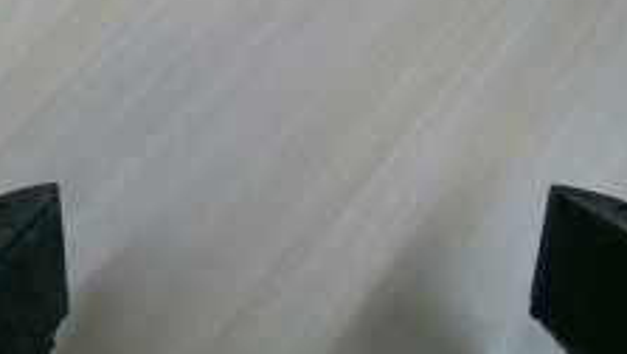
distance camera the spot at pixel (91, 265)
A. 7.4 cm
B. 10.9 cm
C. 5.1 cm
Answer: B
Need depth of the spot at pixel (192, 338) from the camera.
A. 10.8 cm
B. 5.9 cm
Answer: A
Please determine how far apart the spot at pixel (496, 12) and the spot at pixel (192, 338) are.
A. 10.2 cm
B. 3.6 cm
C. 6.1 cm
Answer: A
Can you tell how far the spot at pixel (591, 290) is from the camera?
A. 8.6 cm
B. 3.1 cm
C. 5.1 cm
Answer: A
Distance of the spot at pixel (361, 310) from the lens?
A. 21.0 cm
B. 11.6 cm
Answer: B
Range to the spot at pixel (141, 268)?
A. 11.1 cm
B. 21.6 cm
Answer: A
